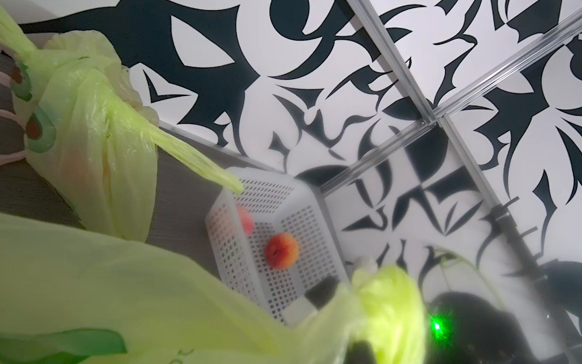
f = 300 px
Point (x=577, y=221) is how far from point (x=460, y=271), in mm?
291 millimeters
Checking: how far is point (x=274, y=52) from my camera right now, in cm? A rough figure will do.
59 centimeters
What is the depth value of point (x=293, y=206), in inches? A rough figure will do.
28 inches
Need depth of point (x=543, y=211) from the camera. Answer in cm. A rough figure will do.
64 centimeters
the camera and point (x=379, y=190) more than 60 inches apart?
no
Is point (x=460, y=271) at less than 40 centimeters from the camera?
no
